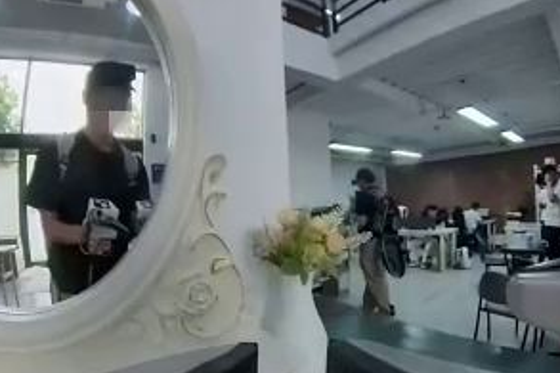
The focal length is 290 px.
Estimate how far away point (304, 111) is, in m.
4.245
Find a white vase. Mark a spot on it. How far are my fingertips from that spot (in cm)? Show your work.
Where the fingertips would meet: at (315, 327), depth ~ 11.0 cm
White vase: at (289, 314), depth ~ 49.4 cm
Ahead = object depth - fingertip depth = 49.4 - 11.0 = 38.4 cm
Right of the fingertips ~ -1.8 cm
Down from the fingertips ~ 16.2 cm
Distance = sqrt(ahead**2 + right**2 + down**2) = sqrt(38.4**2 + (-1.8)**2 + 16.2**2) = 41.7 cm
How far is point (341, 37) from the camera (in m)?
2.700
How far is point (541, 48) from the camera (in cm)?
231.7
